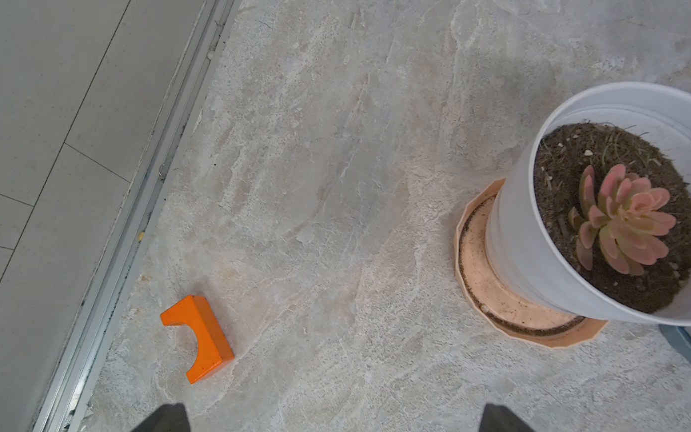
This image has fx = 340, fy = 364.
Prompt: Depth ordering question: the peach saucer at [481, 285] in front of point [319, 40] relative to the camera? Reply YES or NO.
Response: YES

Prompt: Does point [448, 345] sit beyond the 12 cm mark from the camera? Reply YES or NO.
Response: YES

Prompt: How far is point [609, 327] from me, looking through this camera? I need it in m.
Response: 0.282 m

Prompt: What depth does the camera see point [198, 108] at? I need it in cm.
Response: 35.8 cm

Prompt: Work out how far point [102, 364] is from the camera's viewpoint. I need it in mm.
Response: 284 mm

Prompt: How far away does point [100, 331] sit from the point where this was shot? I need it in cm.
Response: 30.3 cm

